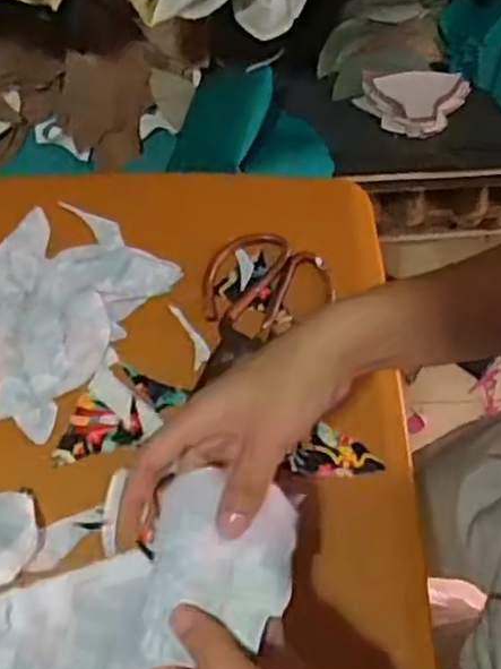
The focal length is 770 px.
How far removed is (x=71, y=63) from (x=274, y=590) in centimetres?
60.2

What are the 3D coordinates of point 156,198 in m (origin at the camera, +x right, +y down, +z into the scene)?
(-0.078, -0.116, 0.655)

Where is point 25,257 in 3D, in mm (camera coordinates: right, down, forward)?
(-179, -63, 632)

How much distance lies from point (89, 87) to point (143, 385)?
1.161 feet

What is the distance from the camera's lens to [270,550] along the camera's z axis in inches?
15.53

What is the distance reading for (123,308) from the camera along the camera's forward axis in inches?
24.14

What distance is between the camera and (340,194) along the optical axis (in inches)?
25.46

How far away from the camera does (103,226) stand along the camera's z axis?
0.644 m

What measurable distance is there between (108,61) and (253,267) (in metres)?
0.304

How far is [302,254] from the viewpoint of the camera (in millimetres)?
620

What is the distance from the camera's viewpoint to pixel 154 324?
1.998 ft

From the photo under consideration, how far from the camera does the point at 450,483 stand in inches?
27.76

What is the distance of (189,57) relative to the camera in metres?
0.765

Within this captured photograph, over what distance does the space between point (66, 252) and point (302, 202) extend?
19.8 cm

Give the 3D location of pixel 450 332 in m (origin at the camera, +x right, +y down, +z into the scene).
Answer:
(0.108, -0.002, 0.407)

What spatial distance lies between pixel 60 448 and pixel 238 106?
0.386 metres

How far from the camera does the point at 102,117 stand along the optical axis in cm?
78.2

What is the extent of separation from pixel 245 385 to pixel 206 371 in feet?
0.726
